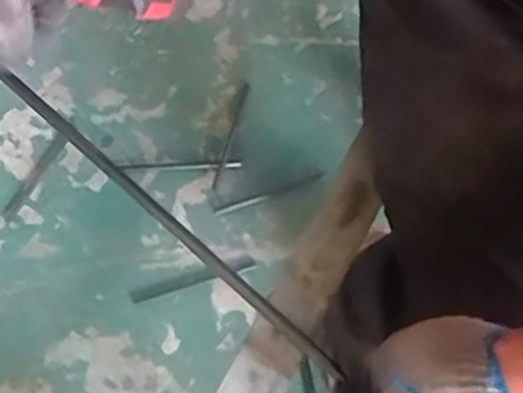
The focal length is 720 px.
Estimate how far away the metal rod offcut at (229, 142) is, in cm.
112.9
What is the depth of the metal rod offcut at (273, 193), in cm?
109.8
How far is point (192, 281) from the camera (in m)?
1.05
